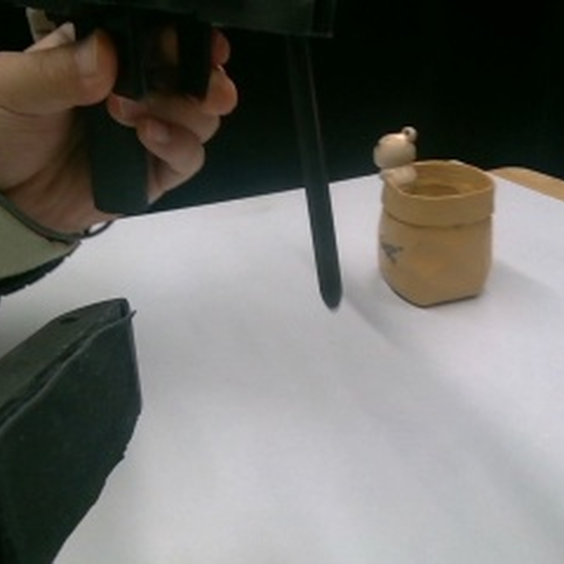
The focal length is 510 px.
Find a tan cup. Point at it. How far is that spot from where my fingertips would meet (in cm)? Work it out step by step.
Where the fingertips would meet: at (373, 311), depth ≈ 11.2 cm
Tan cup: at (435, 224), depth ≈ 30.7 cm
Forward = object depth − fingertip depth = 30.7 − 11.2 = 19.5 cm
Right of the fingertips ≈ 5.3 cm
Down from the fingertips ≈ -4.1 cm
Total distance = √(forward² + right² + down²) = √(19.5² + 5.3² + (-4.1)²) = 20.6 cm
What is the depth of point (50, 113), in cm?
20.5
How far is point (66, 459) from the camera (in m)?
0.068
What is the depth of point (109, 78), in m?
0.183
